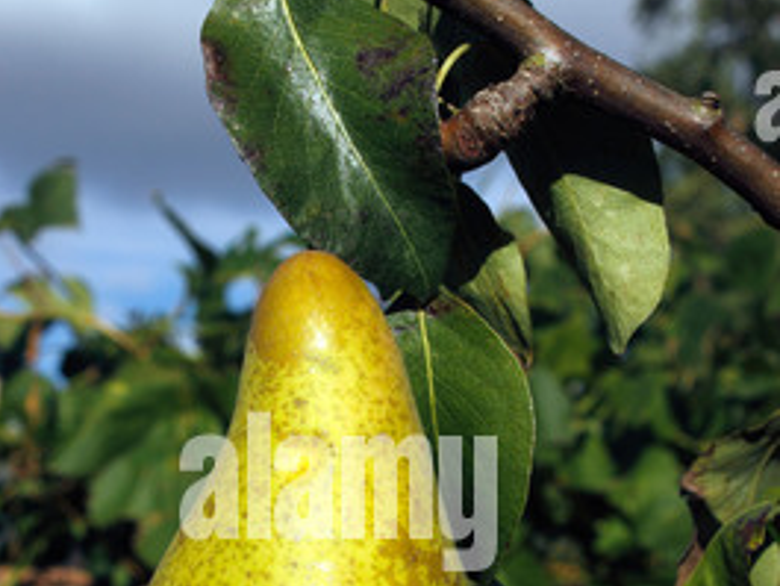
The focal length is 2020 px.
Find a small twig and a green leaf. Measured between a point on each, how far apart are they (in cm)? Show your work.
Small twig: at (495, 116), depth ≈ 38.2 cm
Green leaf: at (334, 116), depth ≈ 38.1 cm
Difference in the image plane ≈ 3.1 cm
Depth difference = 38.2 − 38.1 = 0.1 cm
Total distance = √(difference in the image plane² + depth difference²) = √(3.1² + 0.1²) = 3.1 cm
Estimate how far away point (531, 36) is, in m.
0.386
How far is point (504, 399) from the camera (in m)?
0.396
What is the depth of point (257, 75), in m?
0.382
